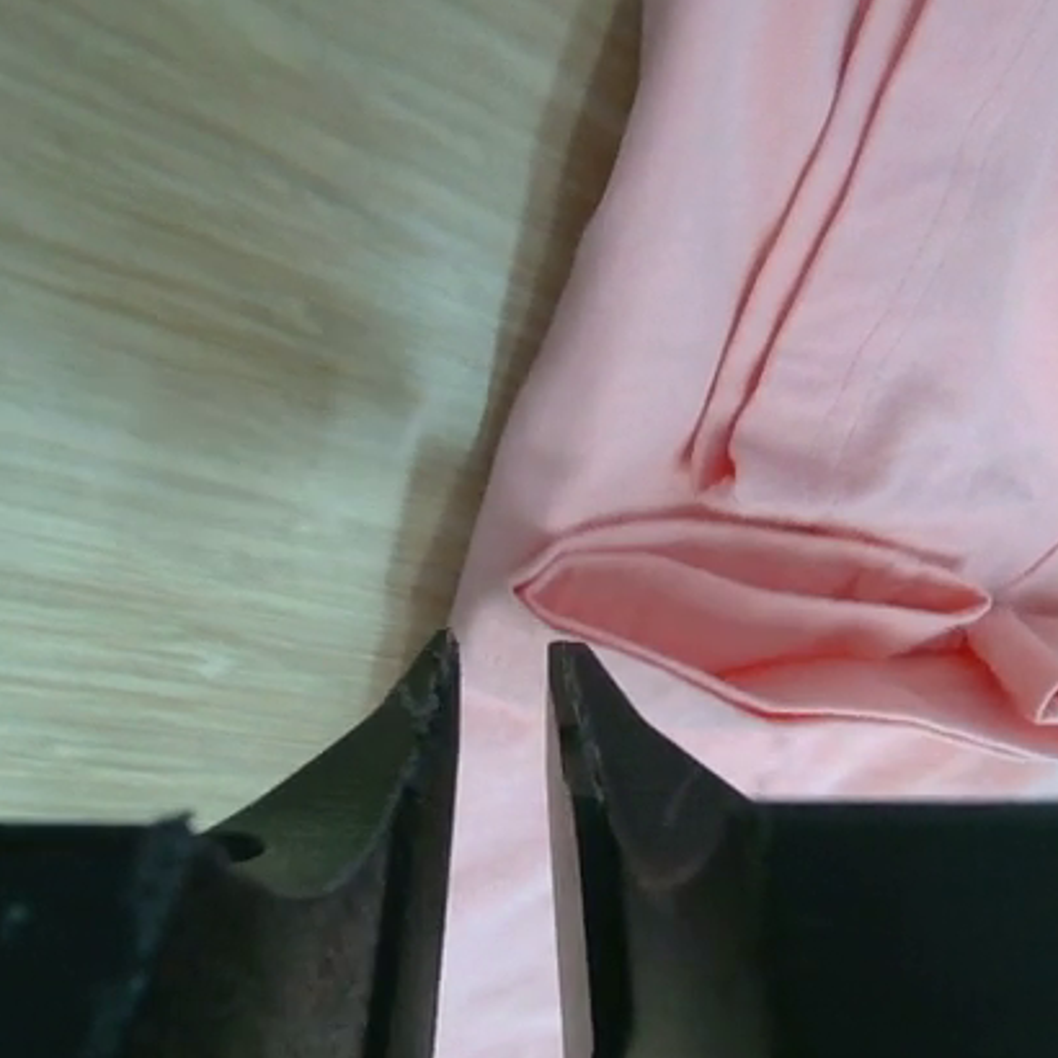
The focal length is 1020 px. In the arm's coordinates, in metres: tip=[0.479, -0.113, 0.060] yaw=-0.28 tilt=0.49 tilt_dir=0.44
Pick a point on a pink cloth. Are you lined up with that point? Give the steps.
Pink cloth: at (950, 357)
Spot straight below the gripper: (425, 518)
Error right in the picture ≈ 0.100 m
Error up in the picture ≈ 0.022 m
Picture right, in the arm's axes = (cos(yaw), sin(yaw)) = (cos(-0.28), sin(-0.28)) = (0.961, -0.276)
Picture up, in the arm's axes = (-sin(yaw), cos(yaw)) = (0.276, 0.961)
Move = error right × picture right + error up × picture up = 0.100 × (0.961, -0.276) + 0.022 × (0.276, 0.961) = (0.102, -0.006) m
Target = tip + move = (0.479, -0.113) + (0.102, -0.006) = (0.581, -0.119) m
Length of the move = √(0.102² + (-0.006)²) = 0.102 m
Lined up (within 0.02 m)? 0.102 ≥ 0.02, so no
